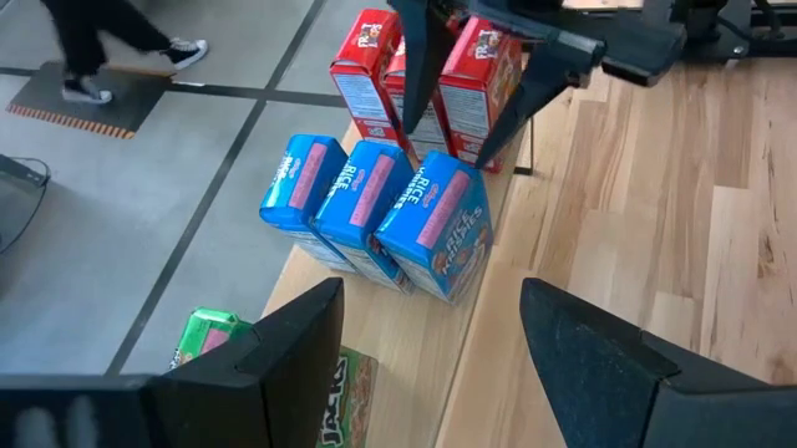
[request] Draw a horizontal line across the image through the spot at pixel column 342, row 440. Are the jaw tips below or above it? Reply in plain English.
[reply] In the image, the jaw tips are above the spot at pixel column 342, row 440.
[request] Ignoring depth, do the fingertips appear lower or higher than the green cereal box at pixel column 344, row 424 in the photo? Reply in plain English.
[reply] The fingertips are higher in the photo.
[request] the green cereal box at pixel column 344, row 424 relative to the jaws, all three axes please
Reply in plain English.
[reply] 51 mm to the left, 174 mm down and 124 mm forward.
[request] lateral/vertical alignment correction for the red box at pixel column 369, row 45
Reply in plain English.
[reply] Adjust 38 mm to the left and 84 mm up.
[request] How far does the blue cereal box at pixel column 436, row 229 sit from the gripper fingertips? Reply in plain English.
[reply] I'd put it at 139 mm.
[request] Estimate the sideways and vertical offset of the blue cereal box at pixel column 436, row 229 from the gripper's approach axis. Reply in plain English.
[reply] To center the blue cereal box at pixel column 436, row 229 on the tool axis, the gripper moves 11 mm to the right and 30 mm down.
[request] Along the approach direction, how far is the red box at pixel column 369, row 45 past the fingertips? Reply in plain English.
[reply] Still 269 mm.
